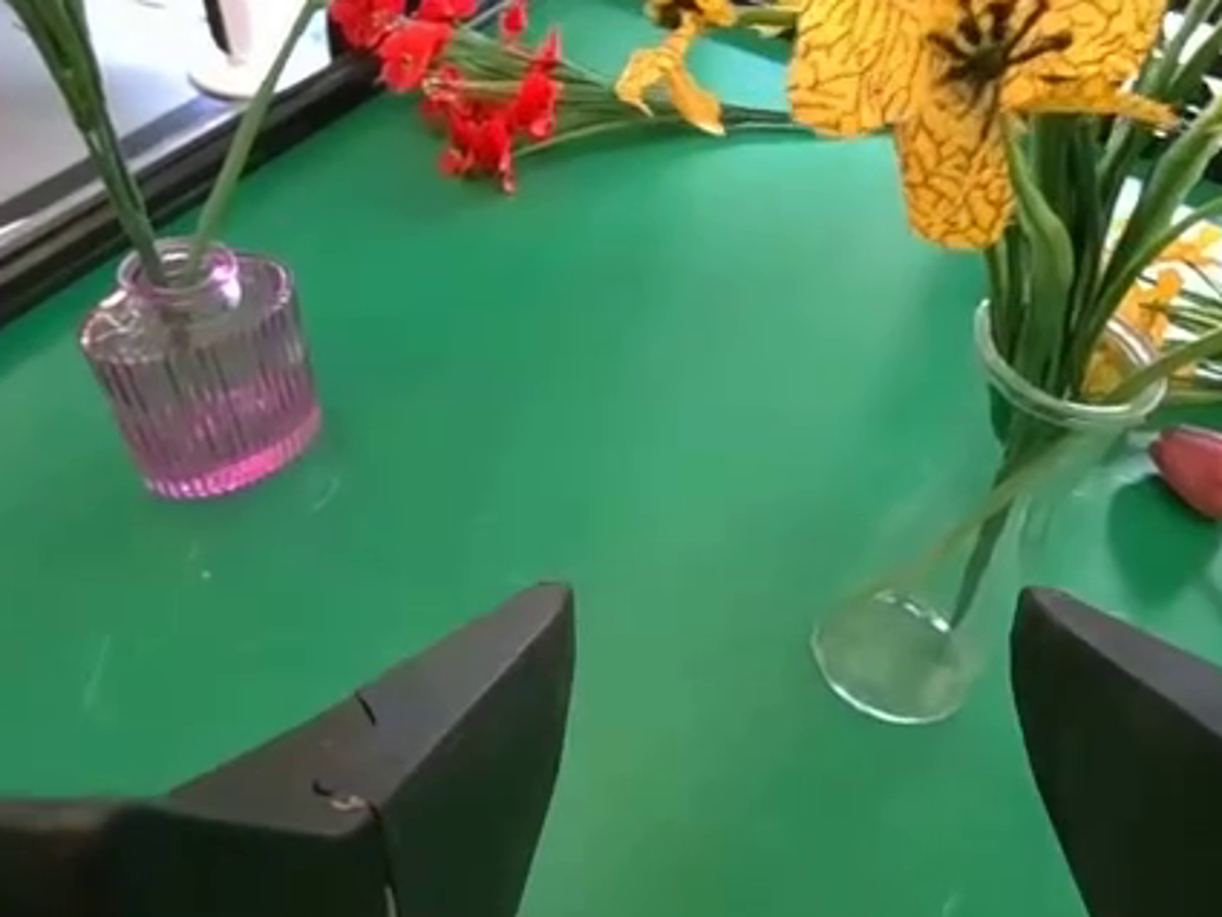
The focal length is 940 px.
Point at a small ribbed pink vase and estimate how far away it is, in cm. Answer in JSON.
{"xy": [194, 341], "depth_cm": 29.3}
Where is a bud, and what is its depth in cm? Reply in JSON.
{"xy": [1211, 465], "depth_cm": 37.6}
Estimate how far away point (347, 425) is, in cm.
36.4
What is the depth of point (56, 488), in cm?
32.6
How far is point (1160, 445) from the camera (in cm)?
39.2
